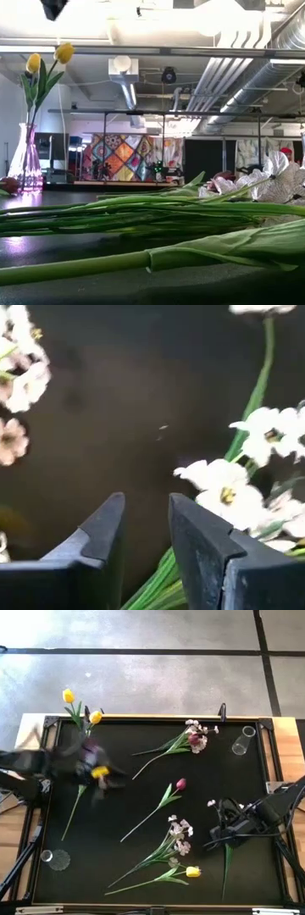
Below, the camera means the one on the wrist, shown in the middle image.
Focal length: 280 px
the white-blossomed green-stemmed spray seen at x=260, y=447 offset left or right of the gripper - right 6.0 centimeters
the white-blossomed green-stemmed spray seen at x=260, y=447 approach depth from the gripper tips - 4.2 centimeters
